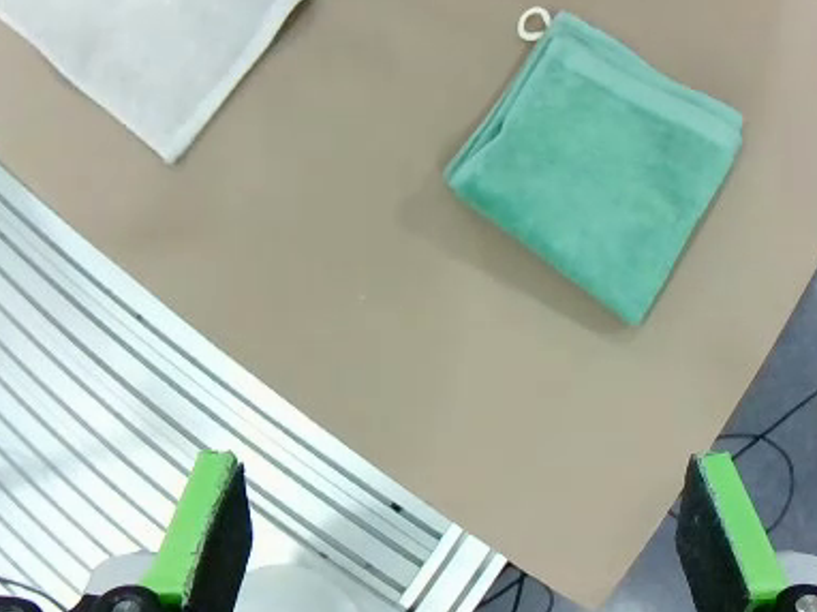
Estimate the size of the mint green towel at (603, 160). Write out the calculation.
True span ~ 17.3 cm
Edges: (505, 90), (694, 226)
Span in pixels = sqrt((694 - 505)**2 + (226 - 90)**2) = 233 px
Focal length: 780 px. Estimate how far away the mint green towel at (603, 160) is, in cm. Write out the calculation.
Depth = focal length * true span / span in pixels = 780 * 17.3 / 233 = 57.9 cm
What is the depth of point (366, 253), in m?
0.569
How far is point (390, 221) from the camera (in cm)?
57.4
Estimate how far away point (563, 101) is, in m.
0.568
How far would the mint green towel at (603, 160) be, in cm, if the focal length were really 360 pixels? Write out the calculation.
Depth = focal length * true span / span in pixels = 360 * 17.3 / 233 = 26.7 cm
